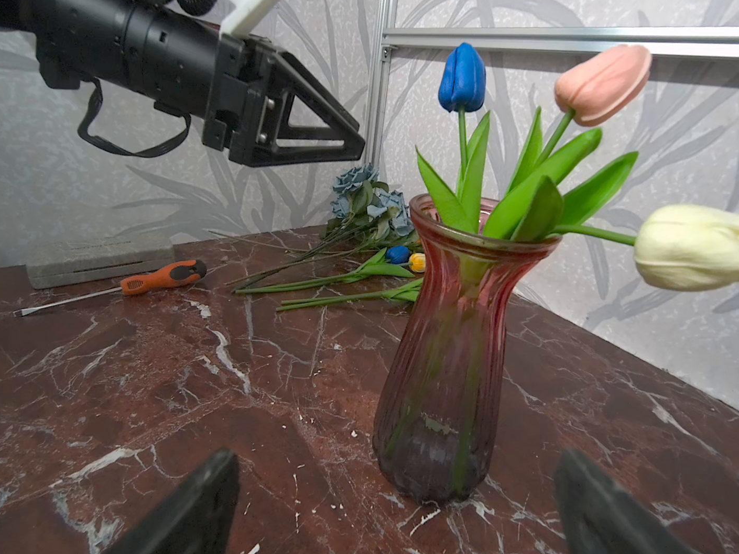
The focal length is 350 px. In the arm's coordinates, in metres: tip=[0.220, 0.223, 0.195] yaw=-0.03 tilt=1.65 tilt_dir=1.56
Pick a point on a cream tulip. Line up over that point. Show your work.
Cream tulip: pixel (694, 245)
Going straight down, the gripper lands: below the image
Offset right in the image ≈ 0.120 m
Offset up in the image ≈ 0.068 m
Image right, in the arm's axes = (cos(yaw), sin(yaw)) = (cos(-0.03), sin(-0.03)) = (1.000, -0.030)
Image up, in the arm's axes = (-sin(yaw), cos(yaw)) = (0.030, 1.000)
Move = offset right * image right + offset up * image up = 0.120 * (1.000, -0.030) + 0.068 * (0.030, 1.000) = (0.122, 0.064) m
New position = tip + move = (0.220, 0.223) + (0.122, 0.064) = (0.342, 0.287) m
Length of the move = sqrt(0.122^2 + 0.064^2) = 0.138 m
Already lined up (within 0.02 m)? 0.138 >= 0.02, so no
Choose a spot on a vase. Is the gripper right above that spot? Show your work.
Vase: pixel (438, 405)
Going straight down, the gripper lands: below the image
Offset right in the image ≈ 0.048 m
Offset up in the image ≈ 0.127 m
Image right, in the arm's axes = (cos(yaw), sin(yaw)) = (cos(-0.03), sin(-0.03)) = (1.000, -0.030)
Image up, in the arm's axes = (-sin(yaw), cos(yaw)) = (0.030, 1.000)
Move = offset right * image right + offset up * image up = 0.048 * (1.000, -0.030) + 0.127 * (0.030, 1.000) = (0.052, 0.126) m
New position = tip + move = (0.220, 0.223) + (0.052, 0.126) = (0.272, 0.349) m
Length of the move = sqrt(0.052^2 + 0.126^2) = 0.136 m
Lined up (within 0.02 m)? 0.136 >= 0.02, so no
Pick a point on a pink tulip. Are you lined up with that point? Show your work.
Pink tulip: pixel (599, 86)
Going straight down, the gripper lands: below the image
Offset right in the image ≈ 0.099 m
Offset up in the image ≈ 0.138 m
Image right, in the arm's axes = (cos(yaw), sin(yaw)) = (cos(-0.03), sin(-0.03)) = (1.000, -0.030)
Image up, in the arm's axes = (-sin(yaw), cos(yaw)) = (0.030, 1.000)
Move = offset right * image right + offset up * image up = 0.099 * (1.000, -0.030) + 0.138 * (0.030, 1.000) = (0.103, 0.135) m
New position = tip + move = (0.220, 0.223) + (0.103, 0.135) = (0.323, 0.358) m
Length of the move = sqrt(0.103^2 + 0.135^2) = 0.170 m
Lined up (within 0.02 m)? 0.170 >= 0.02, so no
